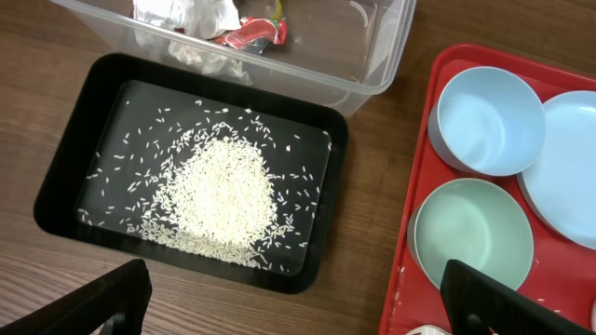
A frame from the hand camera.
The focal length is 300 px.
**Question:** I want to know the distance between the gripper fingertips and the bowl at (487, 124).
**Answer:** 14 inches

